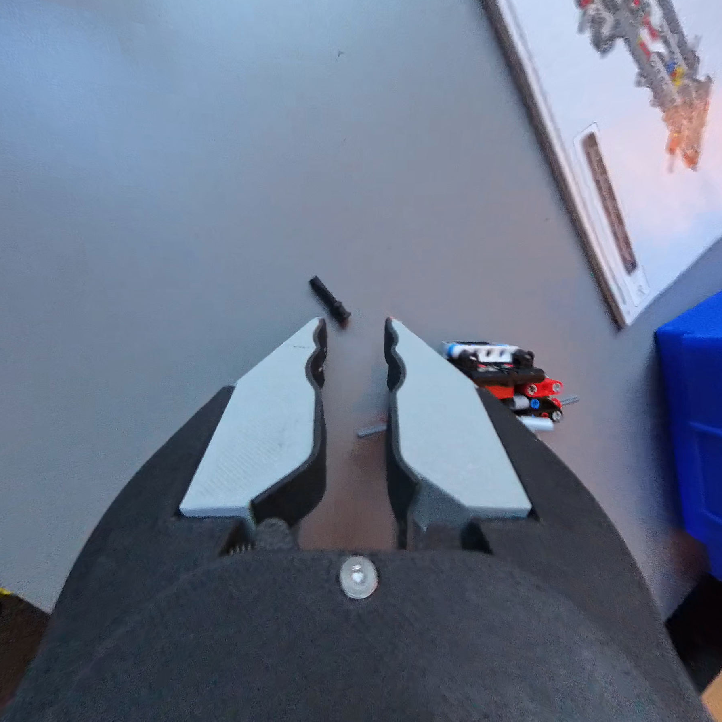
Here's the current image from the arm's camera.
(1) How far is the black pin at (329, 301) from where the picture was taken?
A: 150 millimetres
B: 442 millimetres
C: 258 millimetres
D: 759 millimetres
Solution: A: 150 millimetres
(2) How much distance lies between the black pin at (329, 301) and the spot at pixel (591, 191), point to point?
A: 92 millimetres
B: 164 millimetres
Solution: B: 164 millimetres
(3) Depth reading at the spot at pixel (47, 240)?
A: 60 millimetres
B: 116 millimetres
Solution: B: 116 millimetres
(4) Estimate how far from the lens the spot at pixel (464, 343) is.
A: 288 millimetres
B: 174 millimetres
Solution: B: 174 millimetres
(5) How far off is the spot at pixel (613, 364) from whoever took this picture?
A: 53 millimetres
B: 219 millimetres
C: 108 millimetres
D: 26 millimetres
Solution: B: 219 millimetres
